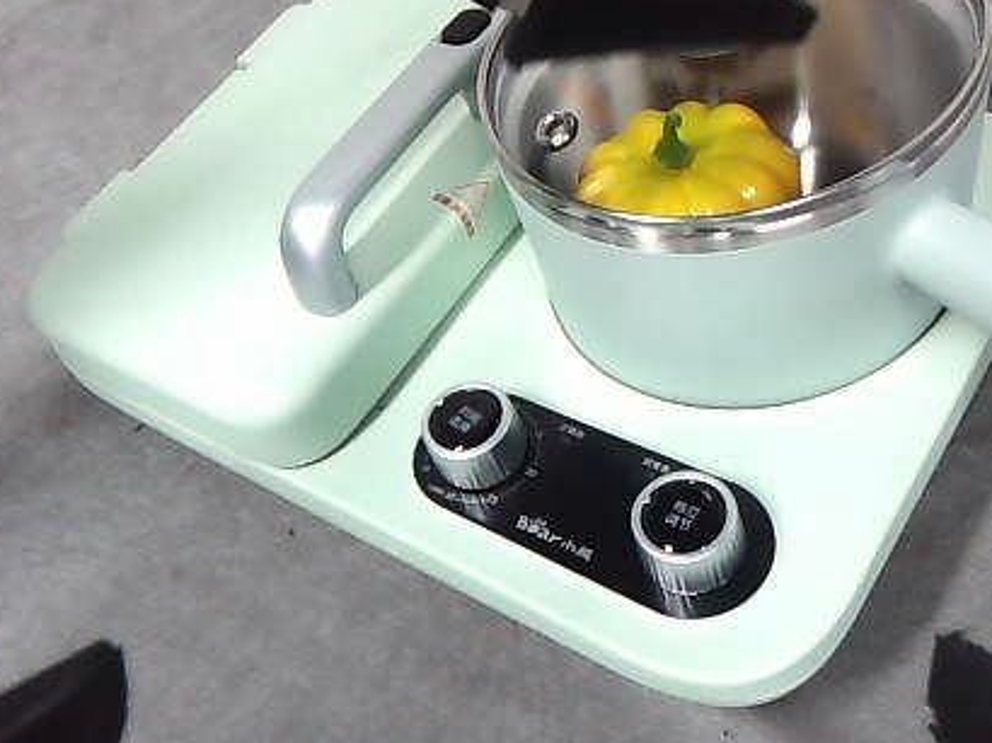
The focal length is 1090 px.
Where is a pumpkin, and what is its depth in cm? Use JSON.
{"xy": [693, 163], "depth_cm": 37.0}
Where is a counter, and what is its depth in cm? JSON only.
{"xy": [218, 683], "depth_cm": 42.3}
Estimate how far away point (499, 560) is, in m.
0.358
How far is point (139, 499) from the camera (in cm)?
48.7
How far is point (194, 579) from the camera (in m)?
0.454
